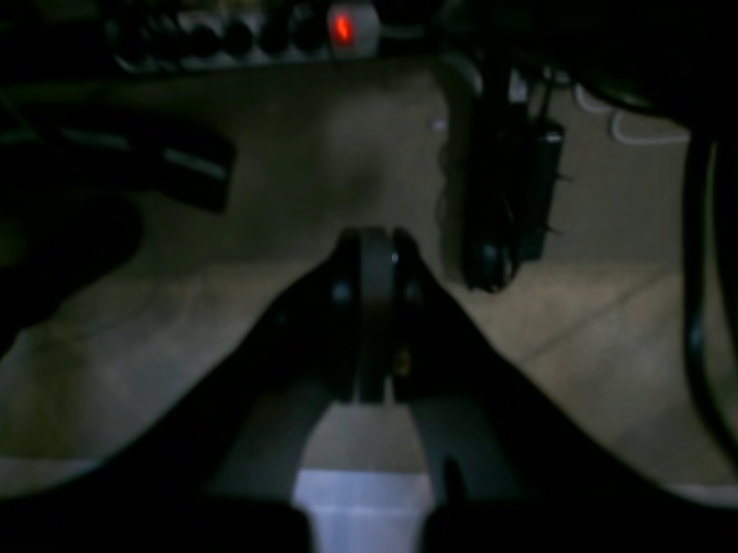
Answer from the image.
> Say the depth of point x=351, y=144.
~15 inches
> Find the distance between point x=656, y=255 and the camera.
~18 inches
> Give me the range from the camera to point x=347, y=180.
~16 inches
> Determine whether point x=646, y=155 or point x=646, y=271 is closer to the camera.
Point x=646, y=155
